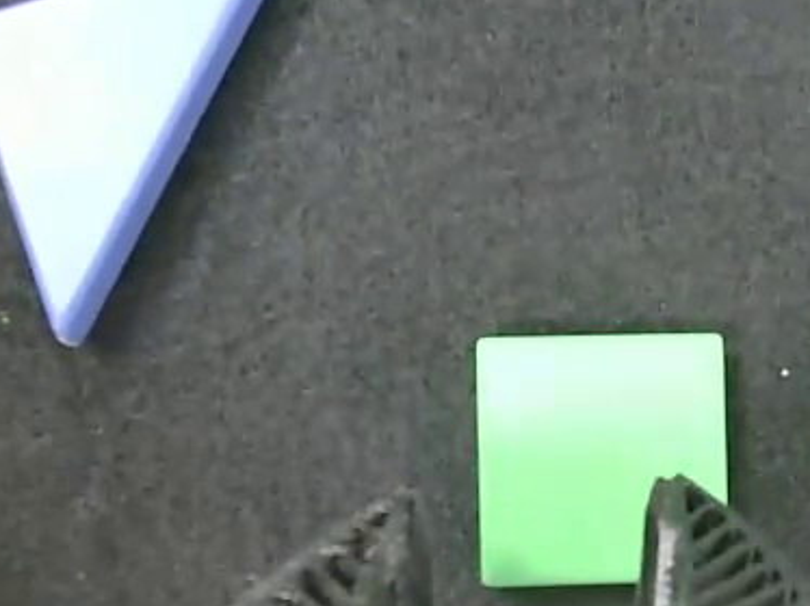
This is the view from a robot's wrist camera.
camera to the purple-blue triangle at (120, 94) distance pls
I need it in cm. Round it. 14 cm.
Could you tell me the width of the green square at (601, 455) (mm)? 36 mm.
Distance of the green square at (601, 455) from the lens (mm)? 140 mm.
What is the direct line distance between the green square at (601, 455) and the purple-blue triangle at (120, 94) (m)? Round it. 0.09 m.
